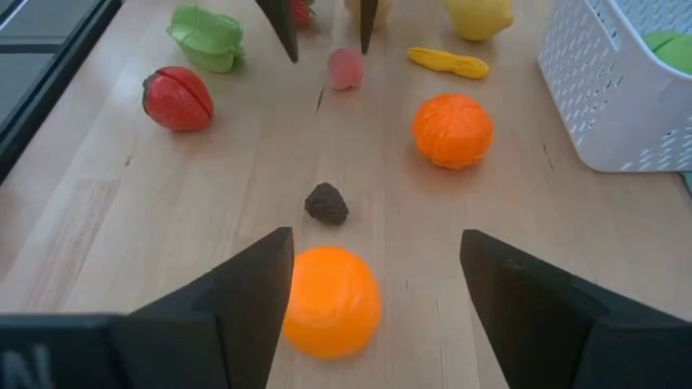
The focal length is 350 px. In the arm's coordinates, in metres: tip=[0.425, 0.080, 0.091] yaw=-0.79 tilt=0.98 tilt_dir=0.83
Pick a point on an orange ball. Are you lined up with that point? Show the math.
Orange ball: pixel (335, 302)
Where the gripper would land if lowered straight down: (377, 310)
Error right in the picture ~ -0.018 m
Error up in the picture ~ 0.001 m
Picture right, in the arm's axes = (cos(yaw), sin(yaw)) = (cos(-0.79), sin(-0.79)) = (0.704, -0.710)
Picture up, in the arm's axes = (-sin(yaw), cos(yaw)) = (0.710, 0.704)
Move = error right * picture right + error up * picture up = -0.018 * (0.704, -0.710) + 0.001 * (0.710, 0.704) = (-0.012, 0.013) m
Goal = tip + move = (0.425, 0.080) + (-0.012, 0.013) = (0.413, 0.093) m
Length of the move = sqrt((-0.012)**2 + 0.013**2) = 0.018 m
Lined up (within 0.02 m)? 0.018 < 0.02, so yes
